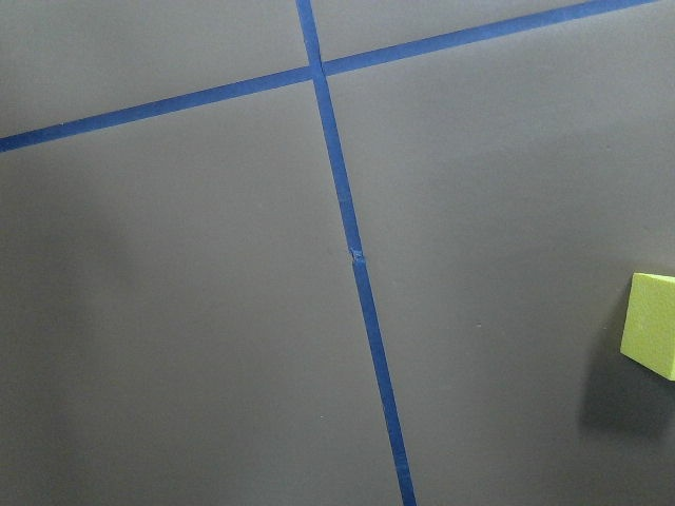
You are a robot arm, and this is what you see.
Query: Distance, pixel (322,373) to pixel (473,238), in centimetres? A rough figure will do.
Result: ~15 centimetres
Query: Looking at this photo, what's the depth of pixel (122,40), in centimetres? A rough figure will do.
Result: ~35 centimetres
Query: What's the camera's distance to pixel (322,373), in centimetres? A rough figure will do.
Result: ~37 centimetres
Query: I want to know how far pixel (384,324) is from the camera. Give it in centimetres. A rough figure will do.
Result: ~36 centimetres
